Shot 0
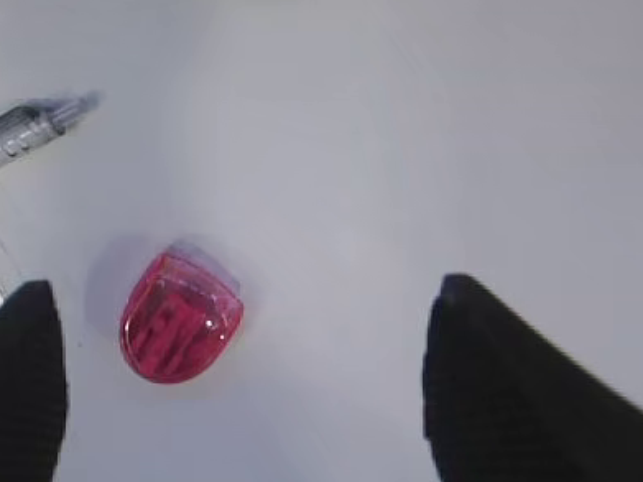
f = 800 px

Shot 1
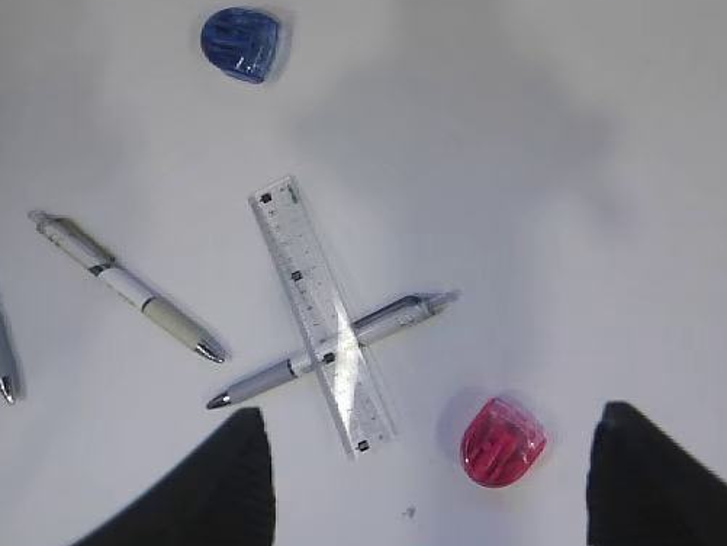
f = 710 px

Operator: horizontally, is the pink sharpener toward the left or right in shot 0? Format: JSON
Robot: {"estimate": "left"}
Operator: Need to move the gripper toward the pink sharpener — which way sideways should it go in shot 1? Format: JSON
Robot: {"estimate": "right"}
